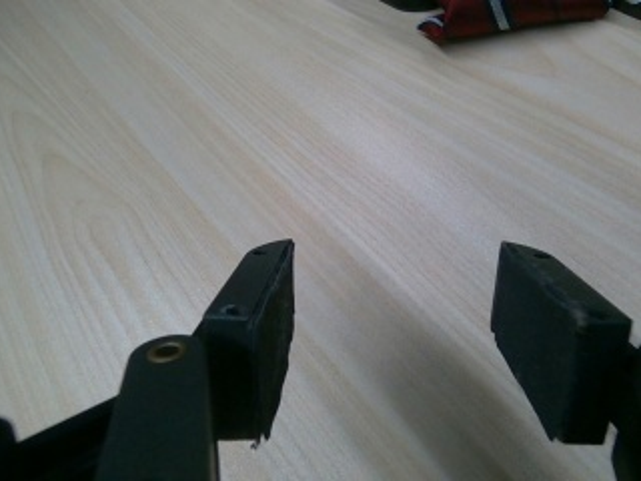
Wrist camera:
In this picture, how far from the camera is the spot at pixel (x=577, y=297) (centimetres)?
I'd say 6.9 cm.

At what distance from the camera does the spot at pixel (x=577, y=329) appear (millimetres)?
I'd say 65 mm.

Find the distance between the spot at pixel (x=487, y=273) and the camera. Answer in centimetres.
13.4 cm, roughly.

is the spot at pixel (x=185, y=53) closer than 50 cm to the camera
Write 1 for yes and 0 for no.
1

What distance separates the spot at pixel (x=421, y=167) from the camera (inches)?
6.1 in from the camera.

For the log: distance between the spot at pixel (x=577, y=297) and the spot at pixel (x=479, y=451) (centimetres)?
Approximately 6.5 cm.

